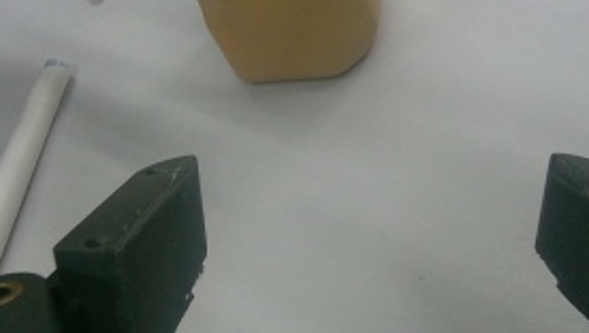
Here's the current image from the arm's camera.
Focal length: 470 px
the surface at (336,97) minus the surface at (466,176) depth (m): 0.035
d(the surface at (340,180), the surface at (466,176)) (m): 0.044
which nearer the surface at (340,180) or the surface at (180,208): surface at (180,208)
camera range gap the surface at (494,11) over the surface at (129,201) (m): 0.114
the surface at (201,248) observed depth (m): 0.097
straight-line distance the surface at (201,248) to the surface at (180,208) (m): 0.013
